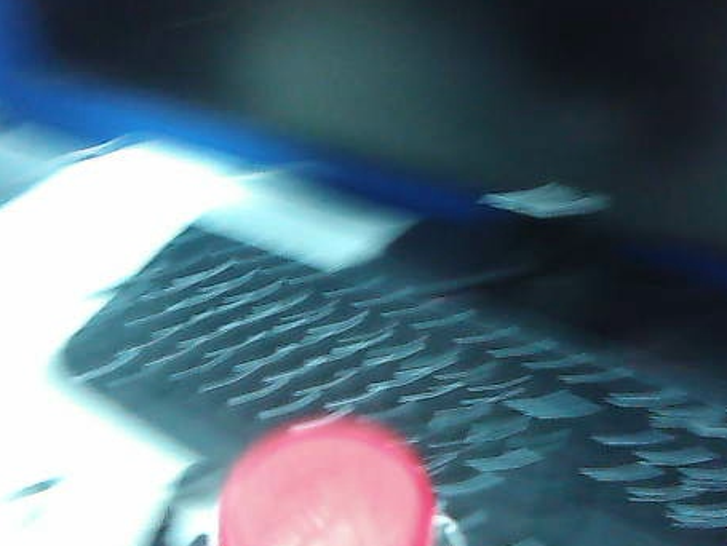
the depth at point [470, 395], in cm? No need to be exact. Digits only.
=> 36
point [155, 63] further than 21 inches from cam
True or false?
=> False
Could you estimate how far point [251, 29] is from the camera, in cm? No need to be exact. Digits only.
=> 34
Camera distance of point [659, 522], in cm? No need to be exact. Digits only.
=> 31
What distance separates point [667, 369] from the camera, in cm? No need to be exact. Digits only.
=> 36
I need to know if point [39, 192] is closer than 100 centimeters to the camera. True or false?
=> True
